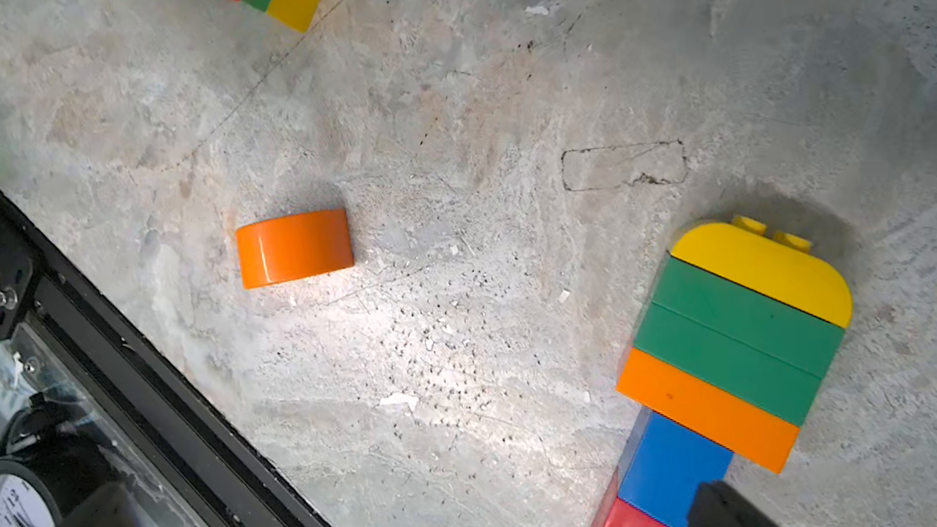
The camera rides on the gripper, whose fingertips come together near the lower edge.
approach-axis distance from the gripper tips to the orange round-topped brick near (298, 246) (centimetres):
19
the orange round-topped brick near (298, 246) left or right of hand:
left
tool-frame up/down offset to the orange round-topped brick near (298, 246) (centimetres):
down: 6
